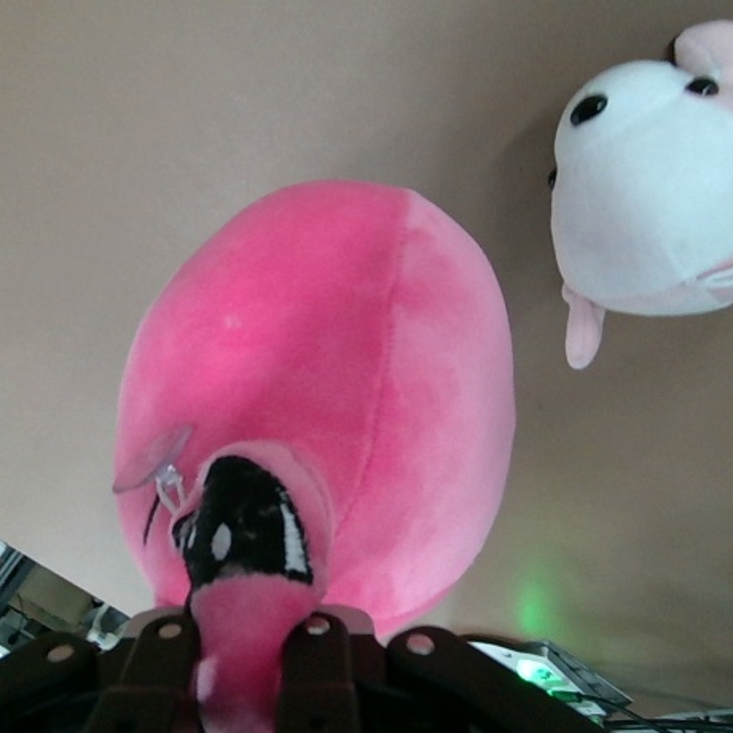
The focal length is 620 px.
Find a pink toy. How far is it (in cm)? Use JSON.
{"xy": [317, 421], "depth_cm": 14.7}
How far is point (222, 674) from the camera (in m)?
0.109
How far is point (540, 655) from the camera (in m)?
0.775
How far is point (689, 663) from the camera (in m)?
0.693
